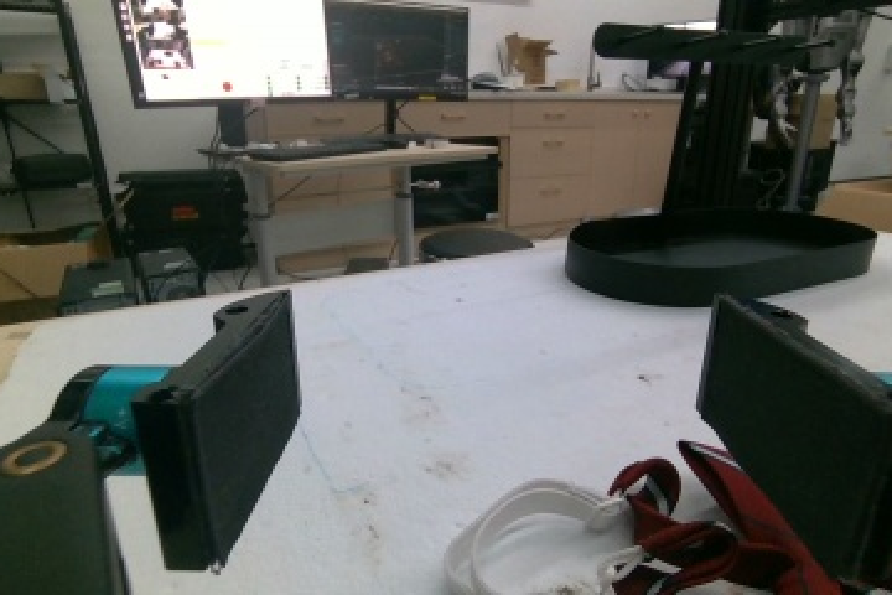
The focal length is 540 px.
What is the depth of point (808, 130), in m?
3.248
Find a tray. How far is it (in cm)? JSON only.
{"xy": [719, 254], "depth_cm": 52.7}
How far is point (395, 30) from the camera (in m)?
1.863
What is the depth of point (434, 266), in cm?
48.9
